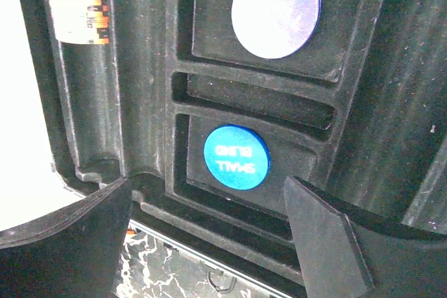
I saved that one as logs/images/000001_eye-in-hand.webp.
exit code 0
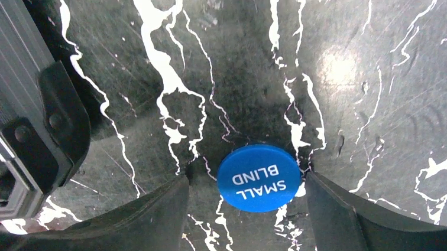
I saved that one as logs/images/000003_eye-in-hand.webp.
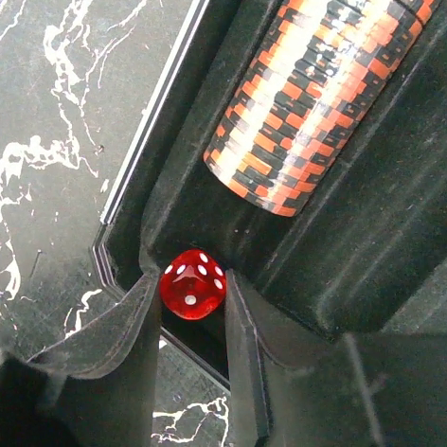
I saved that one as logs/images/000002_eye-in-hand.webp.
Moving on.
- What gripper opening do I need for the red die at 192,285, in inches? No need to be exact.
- 1 in
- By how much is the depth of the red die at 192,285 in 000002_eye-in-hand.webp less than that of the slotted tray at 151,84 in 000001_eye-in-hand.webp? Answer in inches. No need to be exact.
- 3 in
